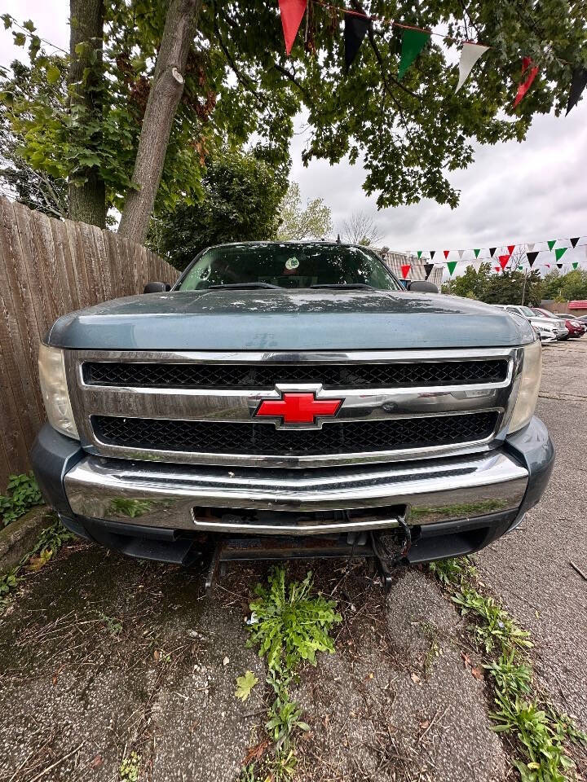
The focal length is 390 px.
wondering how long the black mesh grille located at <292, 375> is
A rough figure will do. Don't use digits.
One hundred forty-four centimetres
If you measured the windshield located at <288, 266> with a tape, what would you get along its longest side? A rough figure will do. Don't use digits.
One hundred forty-one centimetres
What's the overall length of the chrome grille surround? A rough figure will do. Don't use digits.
One hundred fifty-three centimetres
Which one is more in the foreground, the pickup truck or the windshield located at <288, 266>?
The pickup truck
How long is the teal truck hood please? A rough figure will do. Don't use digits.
One hundred sixty-three centimetres
